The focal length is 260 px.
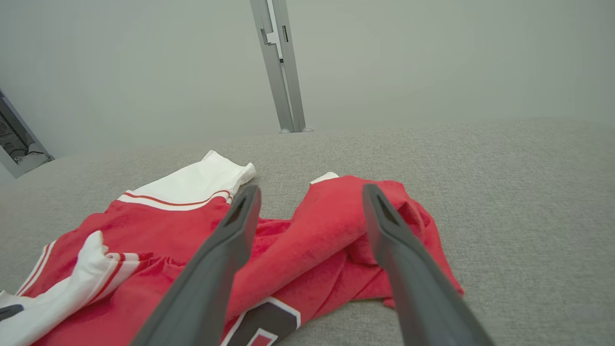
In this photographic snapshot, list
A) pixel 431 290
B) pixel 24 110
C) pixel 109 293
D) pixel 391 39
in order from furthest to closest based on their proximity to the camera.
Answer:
pixel 24 110
pixel 391 39
pixel 109 293
pixel 431 290

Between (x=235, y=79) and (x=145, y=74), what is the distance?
0.895 feet

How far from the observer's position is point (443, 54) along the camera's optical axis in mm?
583

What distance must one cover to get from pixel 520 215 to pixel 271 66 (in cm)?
60.2

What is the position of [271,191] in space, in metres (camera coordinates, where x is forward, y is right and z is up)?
(0.283, -0.040, -0.021)

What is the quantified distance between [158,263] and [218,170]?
0.499ft

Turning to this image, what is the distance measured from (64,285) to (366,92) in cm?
65.3

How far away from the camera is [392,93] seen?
650 mm

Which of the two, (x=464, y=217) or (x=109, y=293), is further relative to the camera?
(x=464, y=217)

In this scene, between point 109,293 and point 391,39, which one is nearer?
point 109,293

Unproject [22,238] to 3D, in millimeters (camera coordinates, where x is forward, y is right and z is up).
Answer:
(287, -348, -81)

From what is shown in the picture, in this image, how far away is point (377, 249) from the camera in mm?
87

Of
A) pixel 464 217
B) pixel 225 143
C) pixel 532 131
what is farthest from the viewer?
pixel 225 143

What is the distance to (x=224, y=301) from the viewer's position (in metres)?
0.072

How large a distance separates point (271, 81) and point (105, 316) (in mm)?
612

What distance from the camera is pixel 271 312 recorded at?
5.76 inches

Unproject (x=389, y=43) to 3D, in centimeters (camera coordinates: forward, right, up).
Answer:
(58.5, 18.7, 29.8)

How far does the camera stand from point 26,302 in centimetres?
19.9

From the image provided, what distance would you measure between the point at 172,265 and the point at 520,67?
0.769 m

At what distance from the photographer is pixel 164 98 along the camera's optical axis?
747 millimetres

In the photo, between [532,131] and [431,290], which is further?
[532,131]

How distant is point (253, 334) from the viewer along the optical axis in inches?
5.66

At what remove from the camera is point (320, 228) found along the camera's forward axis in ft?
0.499
